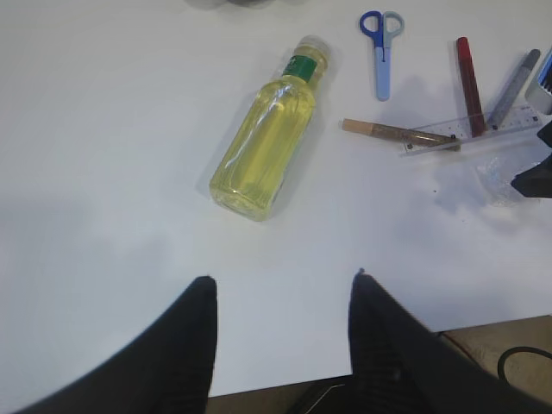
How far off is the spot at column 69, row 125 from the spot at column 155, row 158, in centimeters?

10.1 centimeters

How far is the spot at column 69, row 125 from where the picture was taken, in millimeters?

460 millimeters

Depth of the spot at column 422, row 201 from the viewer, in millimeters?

448 millimeters

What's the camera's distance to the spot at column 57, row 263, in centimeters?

41.1 centimeters

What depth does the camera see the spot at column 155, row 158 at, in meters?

0.452 meters

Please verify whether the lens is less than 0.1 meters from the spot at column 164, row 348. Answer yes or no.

yes

